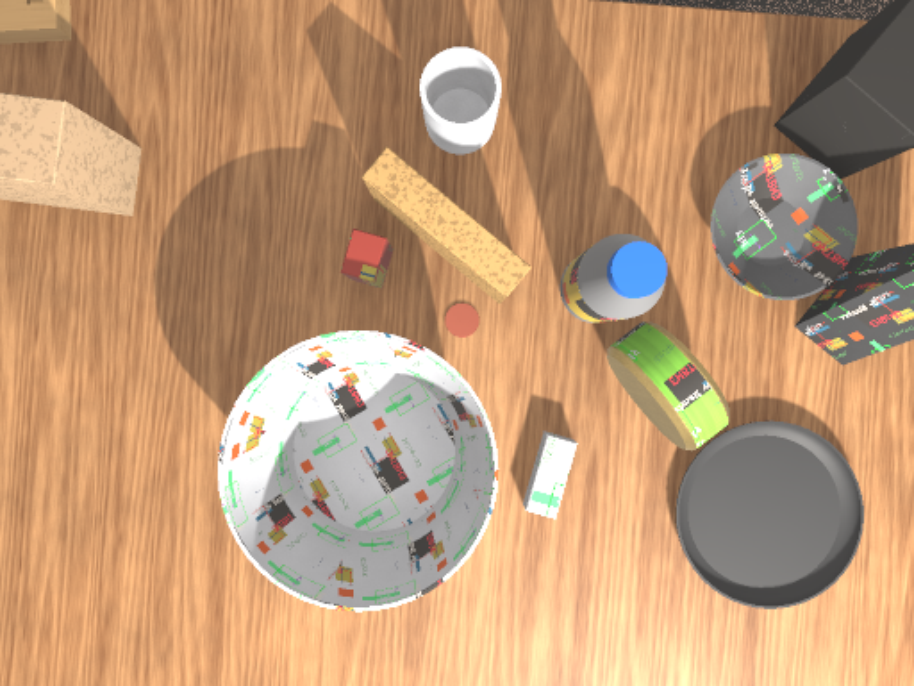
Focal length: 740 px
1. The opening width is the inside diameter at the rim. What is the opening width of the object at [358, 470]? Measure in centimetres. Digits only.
16.1
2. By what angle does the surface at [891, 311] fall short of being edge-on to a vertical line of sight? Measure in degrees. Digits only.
22
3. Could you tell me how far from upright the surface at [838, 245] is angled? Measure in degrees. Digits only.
48
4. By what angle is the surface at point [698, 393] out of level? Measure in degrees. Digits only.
9
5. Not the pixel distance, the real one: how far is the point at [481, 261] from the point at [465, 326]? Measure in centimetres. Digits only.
8.2
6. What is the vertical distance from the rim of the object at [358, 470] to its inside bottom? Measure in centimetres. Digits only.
8.5
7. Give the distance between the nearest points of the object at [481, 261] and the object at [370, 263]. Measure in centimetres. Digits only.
1.8
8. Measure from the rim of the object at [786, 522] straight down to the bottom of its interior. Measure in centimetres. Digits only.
1.0
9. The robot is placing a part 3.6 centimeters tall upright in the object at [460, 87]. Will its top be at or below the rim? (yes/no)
Yes
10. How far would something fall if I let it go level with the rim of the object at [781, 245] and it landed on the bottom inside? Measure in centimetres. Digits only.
2.1
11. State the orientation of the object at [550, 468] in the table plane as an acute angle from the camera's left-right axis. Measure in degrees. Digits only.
74
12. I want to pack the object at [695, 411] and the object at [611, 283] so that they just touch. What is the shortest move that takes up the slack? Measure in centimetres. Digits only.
0.9
